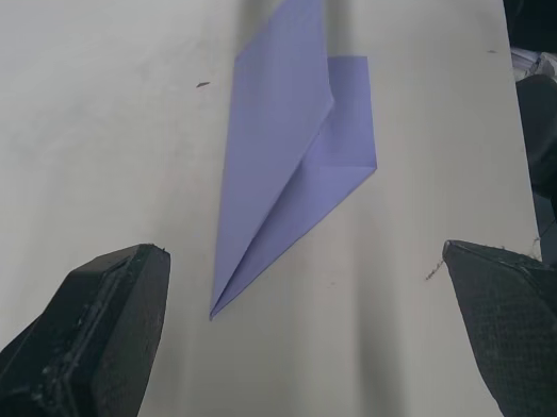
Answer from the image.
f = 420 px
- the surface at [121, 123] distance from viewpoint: 22 cm
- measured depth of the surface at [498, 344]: 8 cm
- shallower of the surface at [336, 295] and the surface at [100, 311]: the surface at [100, 311]
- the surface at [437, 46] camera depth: 24 cm
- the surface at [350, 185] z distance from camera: 20 cm
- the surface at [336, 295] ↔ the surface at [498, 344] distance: 10 cm
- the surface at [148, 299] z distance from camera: 8 cm
